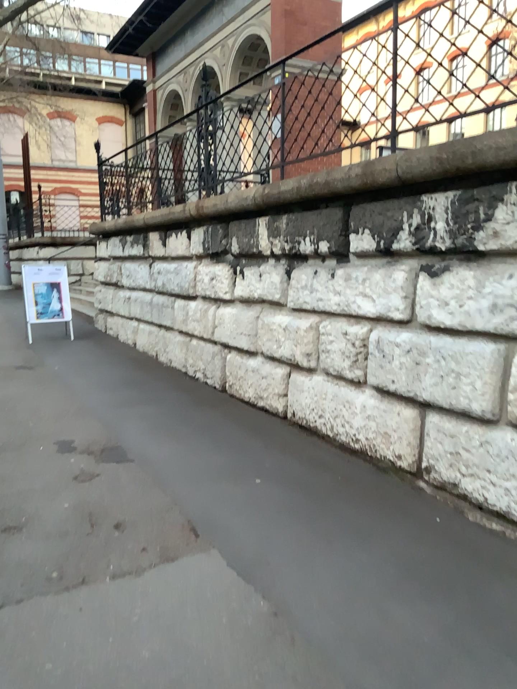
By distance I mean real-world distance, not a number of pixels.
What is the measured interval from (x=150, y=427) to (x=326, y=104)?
284cm

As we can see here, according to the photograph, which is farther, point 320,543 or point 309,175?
point 309,175

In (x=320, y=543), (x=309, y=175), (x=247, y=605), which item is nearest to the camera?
(x=247, y=605)

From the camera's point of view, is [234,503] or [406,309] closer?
[234,503]

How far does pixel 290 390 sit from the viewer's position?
4.64 meters

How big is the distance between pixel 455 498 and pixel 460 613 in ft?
3.16

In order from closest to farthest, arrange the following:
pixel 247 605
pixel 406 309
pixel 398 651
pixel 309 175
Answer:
pixel 398 651, pixel 247 605, pixel 406 309, pixel 309 175

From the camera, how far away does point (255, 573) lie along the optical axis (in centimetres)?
262

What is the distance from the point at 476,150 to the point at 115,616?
276 cm

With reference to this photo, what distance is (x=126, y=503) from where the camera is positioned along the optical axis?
331 centimetres

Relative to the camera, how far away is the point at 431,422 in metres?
3.37

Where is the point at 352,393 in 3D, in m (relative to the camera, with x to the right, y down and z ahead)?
(0.66, 0.39, 3.99)

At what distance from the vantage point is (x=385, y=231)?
3.70m

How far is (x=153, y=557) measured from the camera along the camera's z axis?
9.07ft

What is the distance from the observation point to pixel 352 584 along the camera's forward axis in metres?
2.52

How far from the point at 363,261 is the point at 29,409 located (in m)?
3.14

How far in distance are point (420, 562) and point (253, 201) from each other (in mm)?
3283

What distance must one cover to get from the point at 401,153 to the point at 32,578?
118 inches

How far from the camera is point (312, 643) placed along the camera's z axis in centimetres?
216

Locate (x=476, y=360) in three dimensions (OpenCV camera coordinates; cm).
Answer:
(118, 13, 308)

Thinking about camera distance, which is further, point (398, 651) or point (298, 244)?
point (298, 244)

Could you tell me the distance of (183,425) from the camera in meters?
4.68

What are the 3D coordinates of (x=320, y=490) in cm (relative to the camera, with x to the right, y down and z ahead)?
(38, 93, 348)
